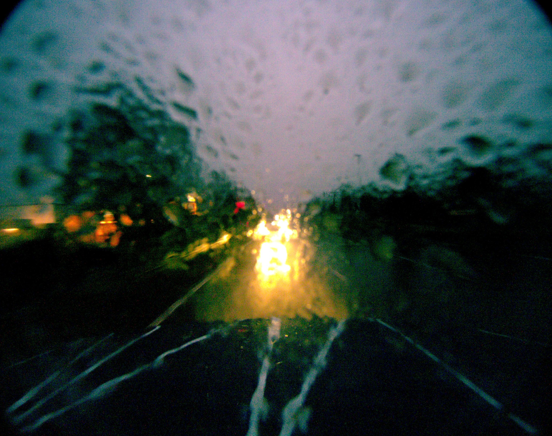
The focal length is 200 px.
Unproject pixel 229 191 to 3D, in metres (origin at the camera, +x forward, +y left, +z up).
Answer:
(20.03, 4.65, 2.65)

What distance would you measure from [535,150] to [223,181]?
55089 millimetres

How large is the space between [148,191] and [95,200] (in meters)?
5.37

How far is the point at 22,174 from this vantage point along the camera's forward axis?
7.11 m

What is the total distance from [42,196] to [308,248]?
36.5 feet

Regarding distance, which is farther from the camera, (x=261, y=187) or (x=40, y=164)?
(x=261, y=187)

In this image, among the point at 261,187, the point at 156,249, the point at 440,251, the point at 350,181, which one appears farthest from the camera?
the point at 350,181

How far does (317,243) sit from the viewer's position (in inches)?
473

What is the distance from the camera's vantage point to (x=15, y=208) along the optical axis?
38.0m

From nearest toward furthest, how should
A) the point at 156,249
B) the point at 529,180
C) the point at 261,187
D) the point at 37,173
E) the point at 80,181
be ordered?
the point at 37,173, the point at 80,181, the point at 261,187, the point at 156,249, the point at 529,180

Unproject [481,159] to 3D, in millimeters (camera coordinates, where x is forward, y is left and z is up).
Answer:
(30250, -31572, 8933)

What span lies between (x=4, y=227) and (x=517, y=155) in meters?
86.1

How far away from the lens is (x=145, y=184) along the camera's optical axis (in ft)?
17.1

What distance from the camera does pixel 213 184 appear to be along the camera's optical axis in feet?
67.1

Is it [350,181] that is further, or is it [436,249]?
[350,181]

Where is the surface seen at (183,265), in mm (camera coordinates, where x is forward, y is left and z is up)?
(5315, 2472, -1282)

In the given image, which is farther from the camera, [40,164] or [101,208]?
[101,208]

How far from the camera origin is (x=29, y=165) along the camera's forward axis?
6.94 meters

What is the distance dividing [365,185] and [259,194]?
62381mm

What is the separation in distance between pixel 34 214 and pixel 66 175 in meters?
49.9

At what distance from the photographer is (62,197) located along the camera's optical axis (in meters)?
6.93

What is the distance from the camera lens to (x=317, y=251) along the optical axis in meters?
9.24

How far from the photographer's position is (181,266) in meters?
5.31
